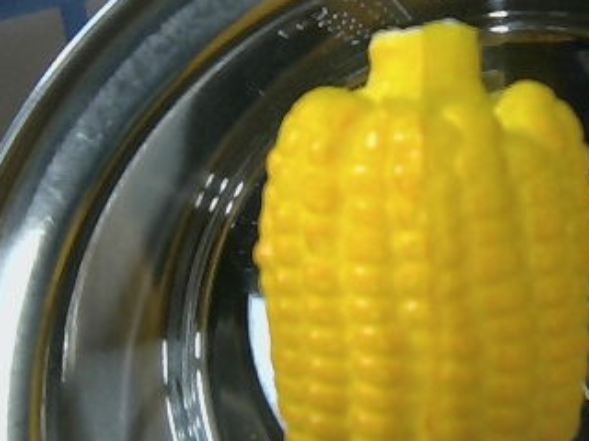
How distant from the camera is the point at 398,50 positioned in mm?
140

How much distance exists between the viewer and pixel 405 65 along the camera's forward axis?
5.42 inches

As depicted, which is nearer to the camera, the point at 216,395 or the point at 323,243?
the point at 323,243

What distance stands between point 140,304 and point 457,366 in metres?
0.11

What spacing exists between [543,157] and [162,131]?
0.298ft

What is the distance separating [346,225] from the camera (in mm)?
130

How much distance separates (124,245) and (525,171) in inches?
4.18

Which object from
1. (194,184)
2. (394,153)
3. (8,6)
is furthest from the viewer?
(8,6)

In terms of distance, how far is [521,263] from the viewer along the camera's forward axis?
0.422ft

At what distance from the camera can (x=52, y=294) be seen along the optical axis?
192mm

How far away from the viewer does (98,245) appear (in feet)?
0.65

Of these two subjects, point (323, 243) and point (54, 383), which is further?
point (54, 383)

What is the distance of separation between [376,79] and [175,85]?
59 millimetres

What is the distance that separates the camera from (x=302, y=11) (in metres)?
0.19

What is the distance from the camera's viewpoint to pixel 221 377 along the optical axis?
0.24 m

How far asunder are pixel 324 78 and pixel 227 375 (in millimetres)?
90

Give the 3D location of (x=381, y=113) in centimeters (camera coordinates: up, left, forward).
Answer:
(1.7, -1.4, 13.2)

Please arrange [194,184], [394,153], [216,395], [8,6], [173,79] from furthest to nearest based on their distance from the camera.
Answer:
[8,6]
[216,395]
[194,184]
[173,79]
[394,153]

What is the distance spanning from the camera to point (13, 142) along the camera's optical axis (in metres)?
0.18

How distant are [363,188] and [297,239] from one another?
1.4 cm

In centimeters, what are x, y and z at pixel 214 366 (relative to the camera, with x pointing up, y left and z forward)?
(-4.0, 2.2, 23.9)

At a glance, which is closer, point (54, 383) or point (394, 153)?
point (394, 153)

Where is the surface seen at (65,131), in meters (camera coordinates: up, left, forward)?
(0.019, 0.047, 0.181)
